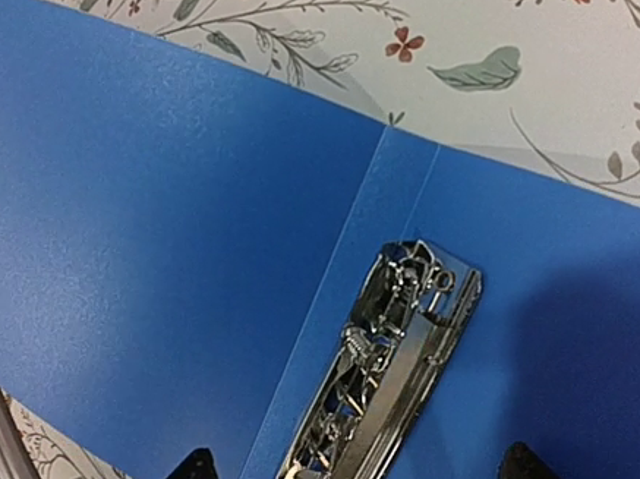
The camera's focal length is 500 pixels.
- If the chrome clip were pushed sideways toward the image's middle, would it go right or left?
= left
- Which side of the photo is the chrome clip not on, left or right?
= left
